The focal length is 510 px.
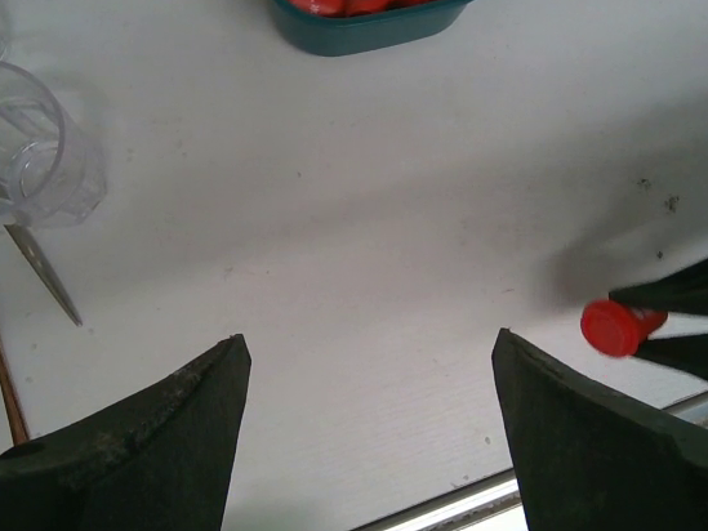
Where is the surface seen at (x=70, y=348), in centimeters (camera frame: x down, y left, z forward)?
(5.6, 19.0, 33.0)

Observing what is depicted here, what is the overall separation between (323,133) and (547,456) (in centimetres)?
29.6

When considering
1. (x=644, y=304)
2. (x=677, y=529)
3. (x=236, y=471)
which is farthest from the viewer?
(x=236, y=471)

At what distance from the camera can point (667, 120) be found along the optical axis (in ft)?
1.29

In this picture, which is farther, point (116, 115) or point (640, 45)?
point (640, 45)

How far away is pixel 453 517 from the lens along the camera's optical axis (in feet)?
1.15

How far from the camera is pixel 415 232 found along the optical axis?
364mm

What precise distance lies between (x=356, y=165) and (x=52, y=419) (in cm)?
26.7

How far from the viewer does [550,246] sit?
37.4 centimetres

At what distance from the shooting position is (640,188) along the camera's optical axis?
38.6 centimetres

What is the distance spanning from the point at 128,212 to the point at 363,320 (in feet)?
0.59

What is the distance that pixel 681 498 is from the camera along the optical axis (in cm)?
6.8

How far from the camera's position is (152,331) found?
0.34 m

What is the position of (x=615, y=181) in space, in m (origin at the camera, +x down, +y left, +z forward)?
(-0.064, -0.198, 0.384)

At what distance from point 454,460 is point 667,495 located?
0.30m

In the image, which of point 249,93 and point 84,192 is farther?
point 249,93

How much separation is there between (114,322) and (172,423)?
27.9cm

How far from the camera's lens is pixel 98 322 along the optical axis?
33.4 cm

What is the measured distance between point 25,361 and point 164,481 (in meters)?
0.30

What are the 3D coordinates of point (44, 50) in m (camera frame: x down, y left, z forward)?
(-0.151, 0.218, 0.345)

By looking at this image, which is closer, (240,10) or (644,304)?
(644,304)

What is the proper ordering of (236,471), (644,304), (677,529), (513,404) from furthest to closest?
(236,471), (644,304), (513,404), (677,529)

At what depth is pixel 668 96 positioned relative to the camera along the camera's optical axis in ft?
1.30
